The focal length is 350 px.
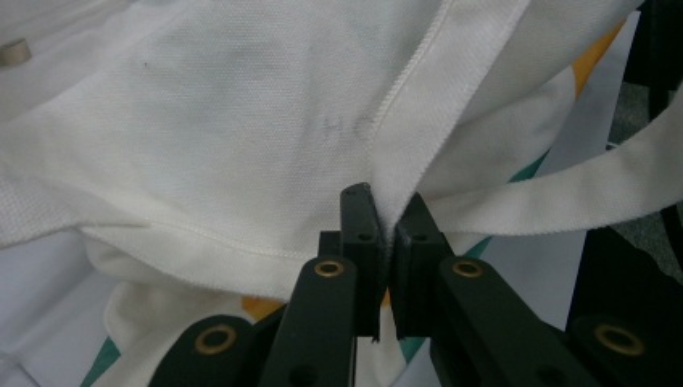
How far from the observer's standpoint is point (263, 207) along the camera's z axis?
15.9cm

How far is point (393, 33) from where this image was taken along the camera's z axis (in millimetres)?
151

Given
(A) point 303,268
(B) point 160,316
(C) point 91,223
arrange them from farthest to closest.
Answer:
(B) point 160,316, (C) point 91,223, (A) point 303,268

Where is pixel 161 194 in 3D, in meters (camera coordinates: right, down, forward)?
(-0.084, 0.001, 0.163)

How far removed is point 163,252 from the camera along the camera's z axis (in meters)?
0.146

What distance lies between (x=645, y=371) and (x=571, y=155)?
20.1cm

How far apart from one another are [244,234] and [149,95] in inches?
3.17

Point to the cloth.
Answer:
(242,120)

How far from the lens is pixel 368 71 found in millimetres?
152

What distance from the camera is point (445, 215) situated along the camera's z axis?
0.161 m

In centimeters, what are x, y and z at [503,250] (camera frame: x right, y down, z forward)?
(8.5, 3.0, 18.1)

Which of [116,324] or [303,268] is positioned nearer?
[303,268]

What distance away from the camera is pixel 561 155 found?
0.714 ft

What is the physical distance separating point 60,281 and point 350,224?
0.594 ft

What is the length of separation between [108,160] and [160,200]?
0.033 meters

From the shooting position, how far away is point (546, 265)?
0.175 metres

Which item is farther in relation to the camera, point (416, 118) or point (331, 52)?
point (331, 52)

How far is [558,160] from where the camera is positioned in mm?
216
